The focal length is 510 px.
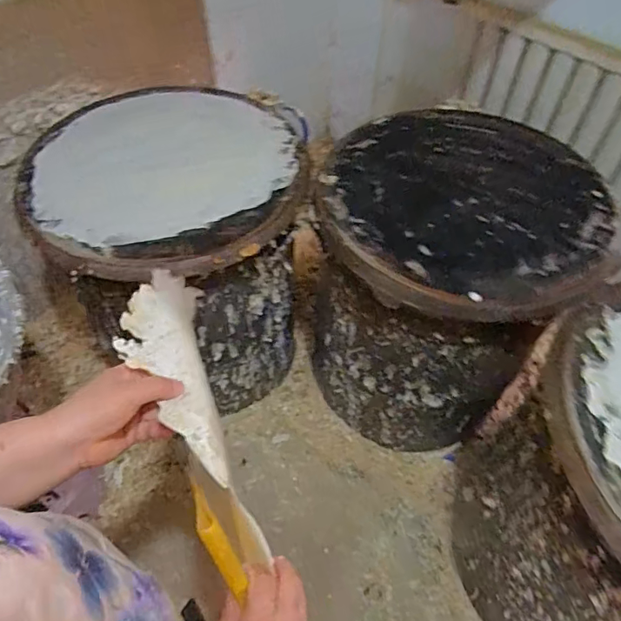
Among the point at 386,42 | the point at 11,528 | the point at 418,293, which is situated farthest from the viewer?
the point at 386,42

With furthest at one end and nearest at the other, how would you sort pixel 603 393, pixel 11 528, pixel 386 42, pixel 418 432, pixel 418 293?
pixel 386 42
pixel 418 432
pixel 418 293
pixel 603 393
pixel 11 528

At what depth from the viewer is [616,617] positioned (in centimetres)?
72.8

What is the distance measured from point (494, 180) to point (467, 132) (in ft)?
0.477

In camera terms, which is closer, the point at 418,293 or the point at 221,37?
the point at 418,293

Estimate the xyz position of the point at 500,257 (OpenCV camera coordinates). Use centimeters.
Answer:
(32.5, -9.0, 87.4)

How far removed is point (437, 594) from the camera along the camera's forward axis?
1.219 metres

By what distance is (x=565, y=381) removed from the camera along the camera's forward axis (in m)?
0.728

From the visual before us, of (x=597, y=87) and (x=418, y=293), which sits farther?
(x=597, y=87)

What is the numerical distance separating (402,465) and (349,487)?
15.4 cm

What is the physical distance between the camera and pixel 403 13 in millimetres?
1460

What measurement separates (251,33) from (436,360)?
1267 millimetres

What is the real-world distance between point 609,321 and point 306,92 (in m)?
1.520

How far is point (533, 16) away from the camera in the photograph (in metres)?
1.174

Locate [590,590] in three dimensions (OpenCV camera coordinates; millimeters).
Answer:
(407, 406, 750)

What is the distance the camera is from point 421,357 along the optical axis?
1.017 metres

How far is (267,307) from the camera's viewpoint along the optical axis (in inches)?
46.07

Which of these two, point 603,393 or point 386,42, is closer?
point 603,393

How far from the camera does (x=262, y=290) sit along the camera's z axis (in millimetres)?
1104

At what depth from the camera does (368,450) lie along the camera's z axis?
139.6cm

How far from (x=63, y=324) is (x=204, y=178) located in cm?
81.2

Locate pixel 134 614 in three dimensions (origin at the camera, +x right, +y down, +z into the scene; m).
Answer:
(-0.128, 0.221, 0.369)

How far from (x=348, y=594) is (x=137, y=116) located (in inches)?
48.78
